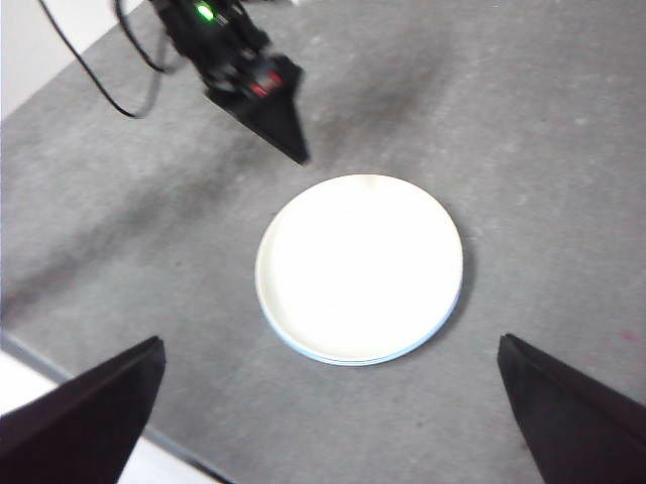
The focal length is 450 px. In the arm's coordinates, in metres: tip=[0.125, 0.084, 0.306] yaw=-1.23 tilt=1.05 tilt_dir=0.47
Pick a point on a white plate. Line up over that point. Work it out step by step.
White plate: at (359, 257)
Going straight down, the gripper lands: below the image
Offset right in the image ≈ -0.030 m
Offset up in the image ≈ 0.228 m
Image right, in the arm's axes = (cos(yaw), sin(yaw)) = (cos(-1.23), sin(-1.23)) = (0.334, -0.942)
Image up, in the arm's axes = (-sin(yaw), cos(yaw)) = (0.942, 0.334)
Move = offset right × image right + offset up × image up = -0.030 × (0.334, -0.942) + 0.228 × (0.942, 0.334) = (0.205, 0.104) m
Goal = tip + move = (0.125, 0.084) + (0.205, 0.104) = (0.330, 0.188) m
Length of the move = √(0.205² + 0.104²) = 0.230 m
Lined up already (within 0.02 m)? 0.230 ≥ 0.02, so no
